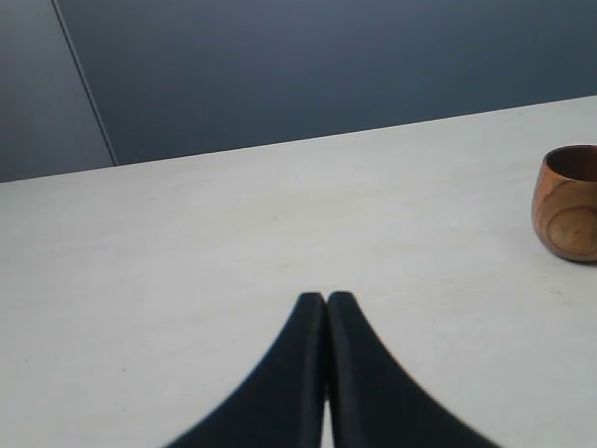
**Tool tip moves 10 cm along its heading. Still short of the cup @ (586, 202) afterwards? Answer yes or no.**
Yes.

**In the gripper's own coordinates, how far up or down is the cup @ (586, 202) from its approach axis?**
You'd move 5.9 cm down.

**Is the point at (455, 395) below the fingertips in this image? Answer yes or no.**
Yes.

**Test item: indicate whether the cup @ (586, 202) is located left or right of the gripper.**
The answer is right.

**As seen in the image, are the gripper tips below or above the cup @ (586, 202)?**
The gripper tips appear below the cup @ (586, 202) in the image.

